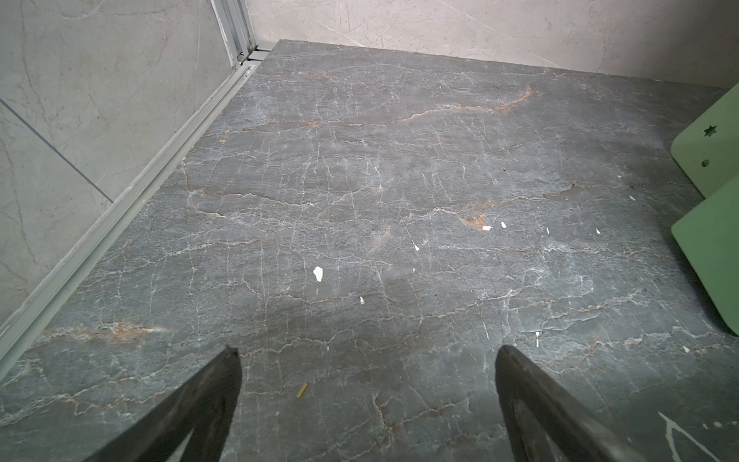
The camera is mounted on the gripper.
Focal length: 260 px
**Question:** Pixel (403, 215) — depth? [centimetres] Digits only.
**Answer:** 20.3

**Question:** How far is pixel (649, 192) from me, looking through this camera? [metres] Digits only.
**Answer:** 0.223

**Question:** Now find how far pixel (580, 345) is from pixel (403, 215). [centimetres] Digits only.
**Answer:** 13.2

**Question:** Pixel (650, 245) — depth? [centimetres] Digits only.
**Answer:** 19.3

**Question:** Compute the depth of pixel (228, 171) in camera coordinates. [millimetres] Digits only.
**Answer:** 225

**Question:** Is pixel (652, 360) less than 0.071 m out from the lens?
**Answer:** Nope

